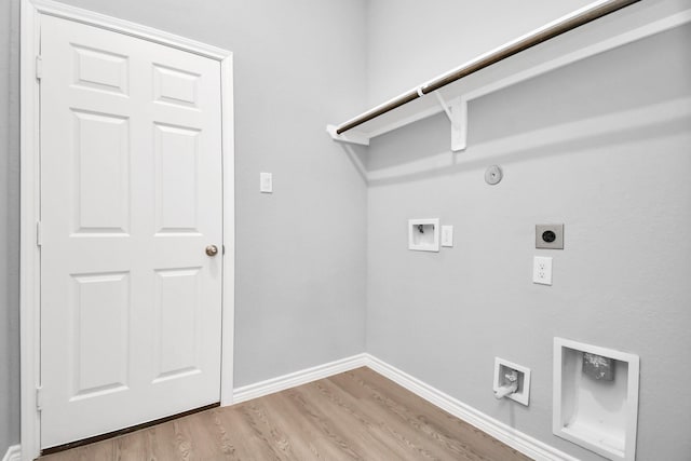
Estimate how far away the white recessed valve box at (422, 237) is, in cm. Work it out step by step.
Opposite edges: (424, 218), (424, 251)
Real size ≈ 19.4 cm
Size in pixels = 251 − 218 = 33 px
Focal length ≈ 320 px
Depth = focal length × real size / size in pixels = 320 × 19.4 / 33 = 188.1 cm
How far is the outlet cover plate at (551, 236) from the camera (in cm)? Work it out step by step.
Opposite edges: (535, 236), (564, 236)
Real size ≈ 11.8 cm
Size in pixels = 564 − 535 = 29 px
Depth = focal length × real size / size in pixels = 320 × 11.8 / 29 = 130.2 cm
